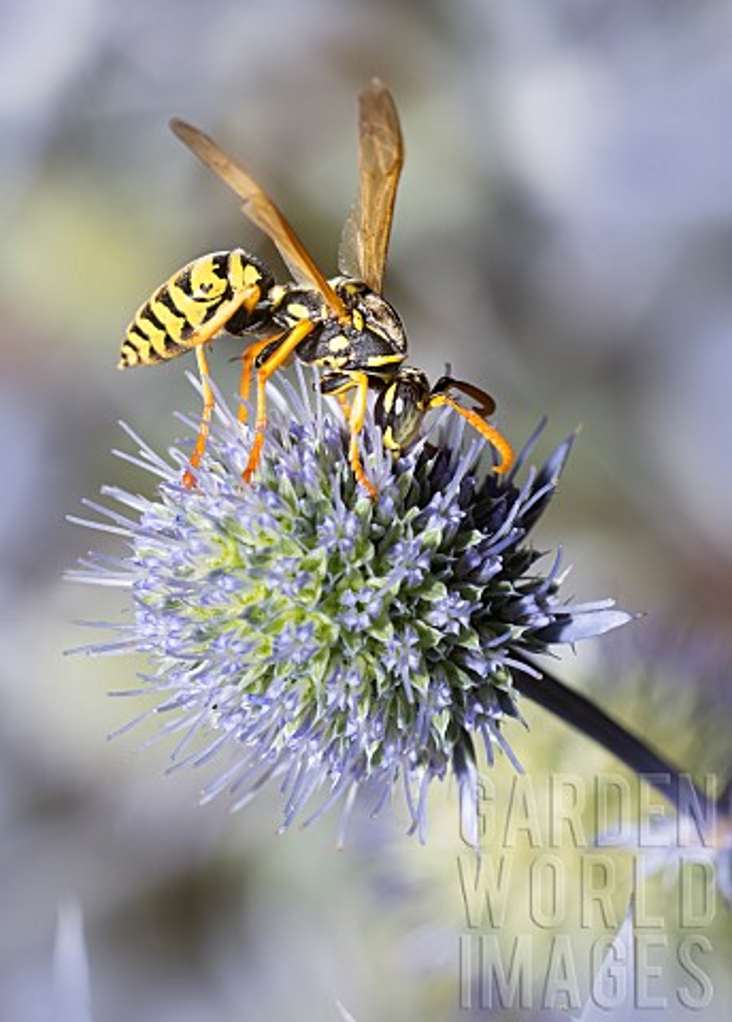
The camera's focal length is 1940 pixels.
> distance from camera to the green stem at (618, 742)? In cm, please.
I'd estimate 9.2 centimeters.
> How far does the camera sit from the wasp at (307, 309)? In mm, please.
87 millimeters from the camera.
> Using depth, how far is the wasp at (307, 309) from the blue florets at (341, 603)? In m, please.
About 0.013 meters.
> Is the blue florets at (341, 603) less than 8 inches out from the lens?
yes
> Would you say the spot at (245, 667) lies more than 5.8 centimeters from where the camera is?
yes
